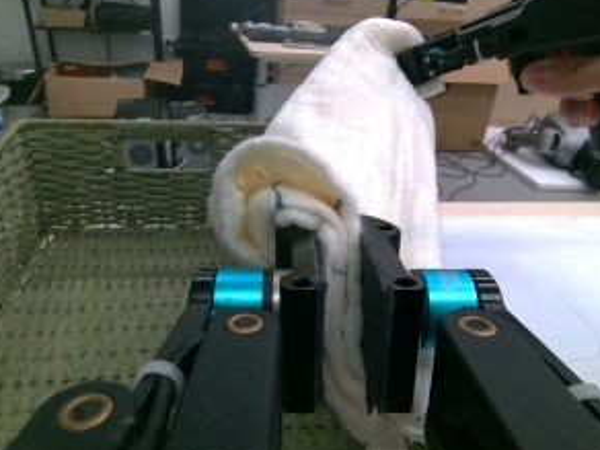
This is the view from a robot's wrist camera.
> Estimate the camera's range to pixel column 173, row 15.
about 277.4 cm
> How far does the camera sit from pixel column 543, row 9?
about 23.5 cm
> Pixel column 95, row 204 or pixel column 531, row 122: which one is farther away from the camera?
pixel column 531, row 122
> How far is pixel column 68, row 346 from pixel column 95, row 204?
about 16.0 cm
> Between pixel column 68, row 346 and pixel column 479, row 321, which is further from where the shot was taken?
pixel column 68, row 346
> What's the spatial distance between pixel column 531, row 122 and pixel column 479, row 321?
about 295.5 cm
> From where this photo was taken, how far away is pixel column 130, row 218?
about 44.7 cm
